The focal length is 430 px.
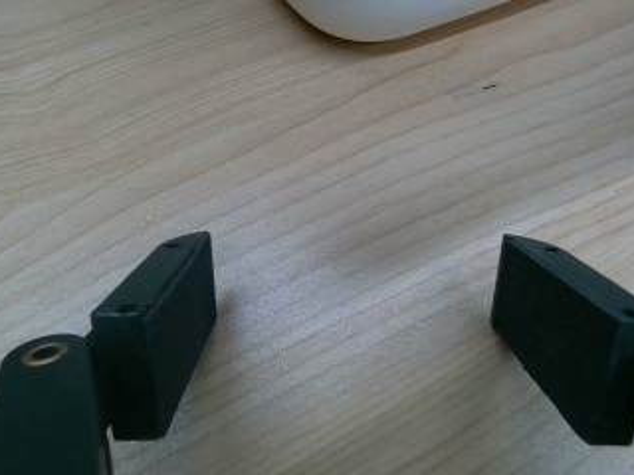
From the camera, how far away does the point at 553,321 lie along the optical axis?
0.238 feet

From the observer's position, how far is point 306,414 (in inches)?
3.78

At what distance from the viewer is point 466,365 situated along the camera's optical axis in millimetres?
101

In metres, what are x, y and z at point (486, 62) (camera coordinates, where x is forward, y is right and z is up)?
(0.153, 0.060, 0.062)

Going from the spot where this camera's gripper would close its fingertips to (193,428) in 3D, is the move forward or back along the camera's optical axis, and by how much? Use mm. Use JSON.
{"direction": "back", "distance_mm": 19}

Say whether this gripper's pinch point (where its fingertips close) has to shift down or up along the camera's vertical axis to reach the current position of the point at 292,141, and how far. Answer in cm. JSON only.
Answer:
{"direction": "up", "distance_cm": 3.7}

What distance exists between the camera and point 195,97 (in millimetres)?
143

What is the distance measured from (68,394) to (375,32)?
0.450ft

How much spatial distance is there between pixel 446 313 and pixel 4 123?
0.147 m

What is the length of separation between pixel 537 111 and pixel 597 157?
23 millimetres

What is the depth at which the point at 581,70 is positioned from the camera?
0.151m

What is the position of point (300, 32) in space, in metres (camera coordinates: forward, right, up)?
(0.159, -0.006, 0.076)

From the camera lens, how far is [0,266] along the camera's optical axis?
0.368 feet

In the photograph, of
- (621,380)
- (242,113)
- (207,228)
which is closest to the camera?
(621,380)

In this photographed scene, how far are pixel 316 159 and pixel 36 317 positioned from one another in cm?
8.6

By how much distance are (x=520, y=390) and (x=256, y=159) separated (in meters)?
0.093

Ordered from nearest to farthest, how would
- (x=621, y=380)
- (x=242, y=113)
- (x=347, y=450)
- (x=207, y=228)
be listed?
(x=621, y=380)
(x=347, y=450)
(x=207, y=228)
(x=242, y=113)

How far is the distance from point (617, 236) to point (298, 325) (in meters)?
0.091

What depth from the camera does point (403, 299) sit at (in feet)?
0.358

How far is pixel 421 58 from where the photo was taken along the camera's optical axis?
0.153m

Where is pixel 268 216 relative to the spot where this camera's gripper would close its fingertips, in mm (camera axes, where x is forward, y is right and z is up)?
(7, -22, 13)

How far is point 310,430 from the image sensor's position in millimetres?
94

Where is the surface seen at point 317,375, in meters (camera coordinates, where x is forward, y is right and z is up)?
(0.100, 0.000, -0.032)

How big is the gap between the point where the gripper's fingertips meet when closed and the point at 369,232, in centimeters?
1.2

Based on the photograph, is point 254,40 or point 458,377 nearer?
point 458,377

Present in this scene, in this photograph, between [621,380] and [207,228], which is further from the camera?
[207,228]

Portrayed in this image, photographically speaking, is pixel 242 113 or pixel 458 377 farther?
pixel 242 113
